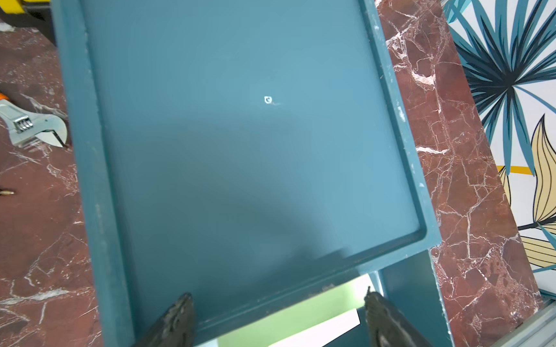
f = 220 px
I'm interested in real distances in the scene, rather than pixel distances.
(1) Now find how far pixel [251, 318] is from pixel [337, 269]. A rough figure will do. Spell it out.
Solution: five centimetres
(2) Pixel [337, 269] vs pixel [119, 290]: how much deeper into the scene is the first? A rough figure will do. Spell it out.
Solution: three centimetres
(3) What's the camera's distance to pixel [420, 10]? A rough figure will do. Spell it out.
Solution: fifty-one centimetres
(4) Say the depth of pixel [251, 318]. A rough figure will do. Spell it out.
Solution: ten centimetres
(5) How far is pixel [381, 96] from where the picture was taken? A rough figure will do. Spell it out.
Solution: fifteen centimetres
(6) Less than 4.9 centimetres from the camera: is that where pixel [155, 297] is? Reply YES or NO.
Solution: NO
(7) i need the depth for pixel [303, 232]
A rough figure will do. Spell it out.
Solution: twelve centimetres
